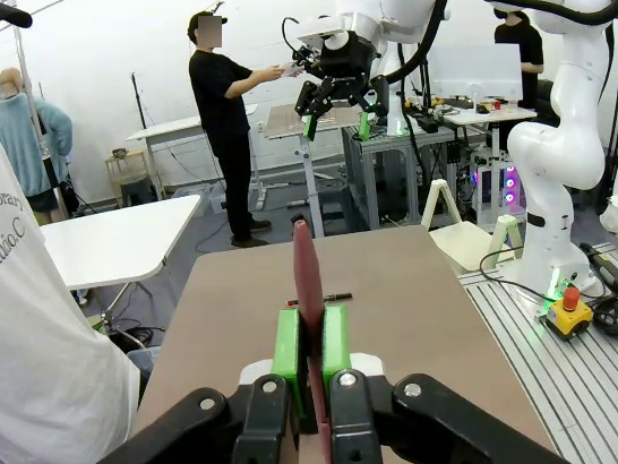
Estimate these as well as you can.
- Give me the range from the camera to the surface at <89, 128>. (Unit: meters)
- 4.22 m
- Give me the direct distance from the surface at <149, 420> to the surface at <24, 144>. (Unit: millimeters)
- 2365 mm
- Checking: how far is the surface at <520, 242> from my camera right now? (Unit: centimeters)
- 113 cm
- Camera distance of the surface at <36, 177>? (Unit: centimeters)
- 226 cm
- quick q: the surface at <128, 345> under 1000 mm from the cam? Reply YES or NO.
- NO
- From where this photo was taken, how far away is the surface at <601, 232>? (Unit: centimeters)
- 249 cm
